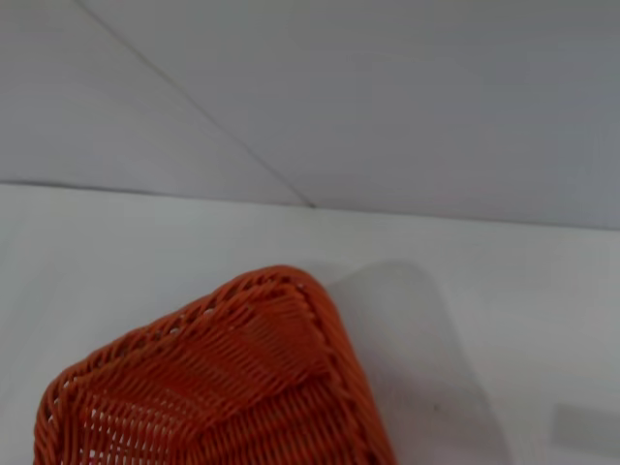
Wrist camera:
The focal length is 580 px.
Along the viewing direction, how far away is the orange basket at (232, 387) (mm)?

369 mm

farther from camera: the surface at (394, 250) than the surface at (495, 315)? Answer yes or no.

yes

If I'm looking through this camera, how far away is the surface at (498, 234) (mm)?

342 mm

